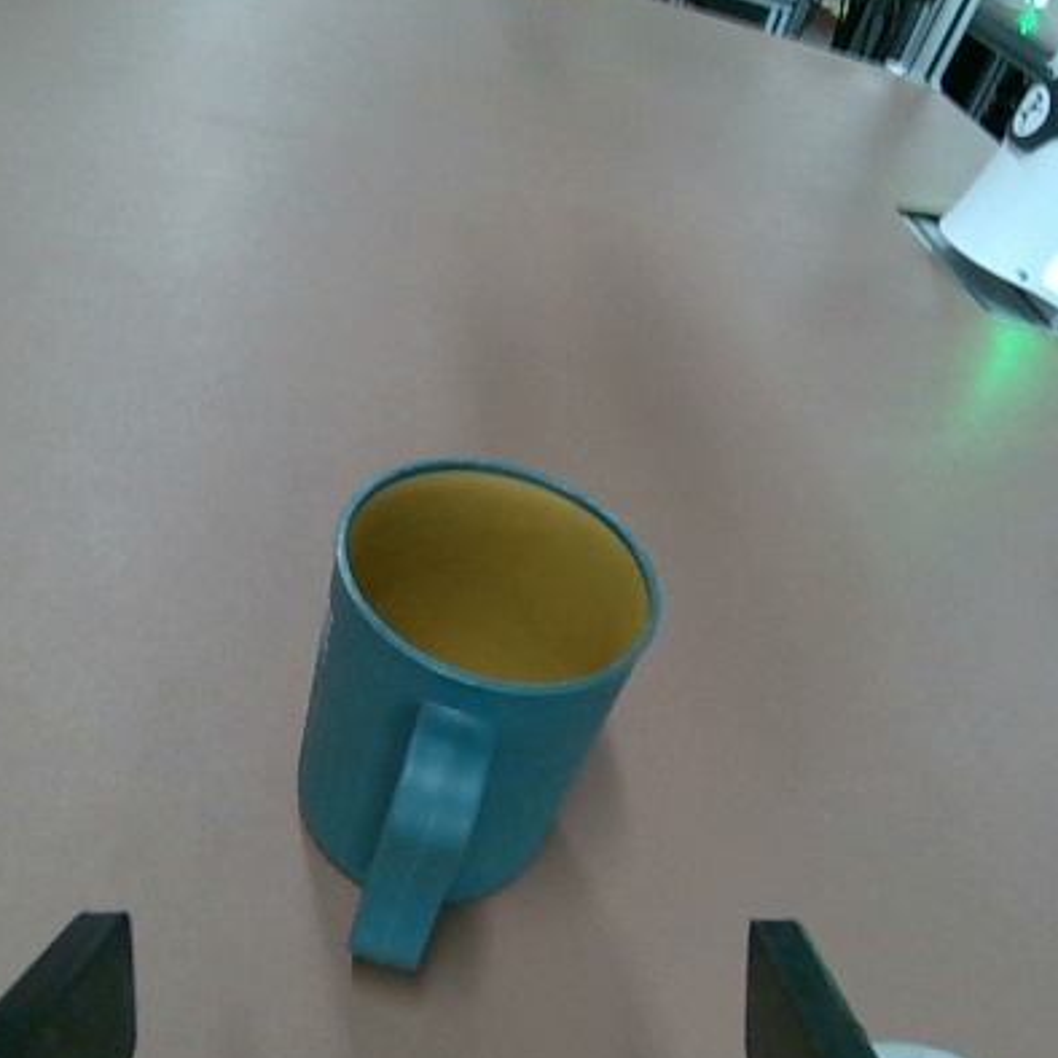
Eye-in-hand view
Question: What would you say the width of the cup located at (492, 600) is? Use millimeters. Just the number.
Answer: 71

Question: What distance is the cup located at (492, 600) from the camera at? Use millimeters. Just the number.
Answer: 301

